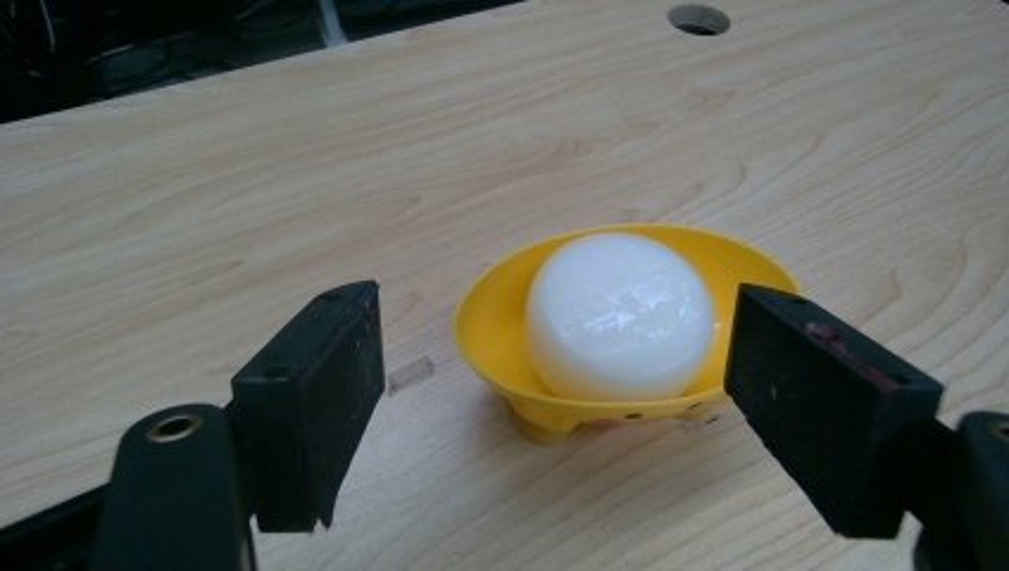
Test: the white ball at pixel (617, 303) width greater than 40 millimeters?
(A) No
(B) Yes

B

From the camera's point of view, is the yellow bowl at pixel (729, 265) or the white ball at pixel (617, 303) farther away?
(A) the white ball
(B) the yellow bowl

B

